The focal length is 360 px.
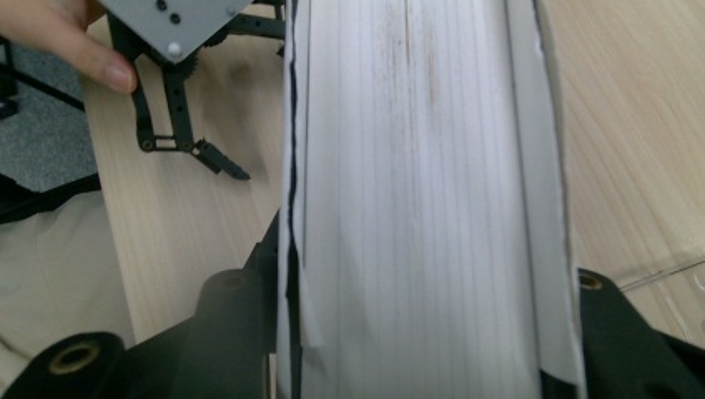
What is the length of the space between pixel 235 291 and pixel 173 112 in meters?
0.19

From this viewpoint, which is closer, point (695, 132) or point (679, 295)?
point (679, 295)

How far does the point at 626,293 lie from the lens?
24.3 centimetres

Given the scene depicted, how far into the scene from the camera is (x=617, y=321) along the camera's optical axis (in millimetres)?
63

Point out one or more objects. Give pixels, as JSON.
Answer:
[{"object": "white page block", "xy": [424, 200]}]

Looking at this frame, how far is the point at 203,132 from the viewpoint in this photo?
283 millimetres

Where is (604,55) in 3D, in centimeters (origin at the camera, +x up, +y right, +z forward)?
(11.2, 19.7, 28.0)

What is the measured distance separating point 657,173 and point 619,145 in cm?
3.2

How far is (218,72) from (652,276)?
1.161 ft

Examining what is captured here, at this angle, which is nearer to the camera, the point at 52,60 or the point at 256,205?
the point at 256,205

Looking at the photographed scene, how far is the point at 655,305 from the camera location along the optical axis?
240mm

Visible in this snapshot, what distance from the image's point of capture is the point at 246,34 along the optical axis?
23.8 cm

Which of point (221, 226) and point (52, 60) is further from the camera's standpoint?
point (52, 60)

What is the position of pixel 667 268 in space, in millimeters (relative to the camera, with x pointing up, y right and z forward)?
(-48, 216, 245)

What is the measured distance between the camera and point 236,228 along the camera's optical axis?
0.27m

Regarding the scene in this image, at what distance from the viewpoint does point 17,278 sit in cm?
30.0

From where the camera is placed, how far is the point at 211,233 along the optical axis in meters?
0.27

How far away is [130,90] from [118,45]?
0.03 m
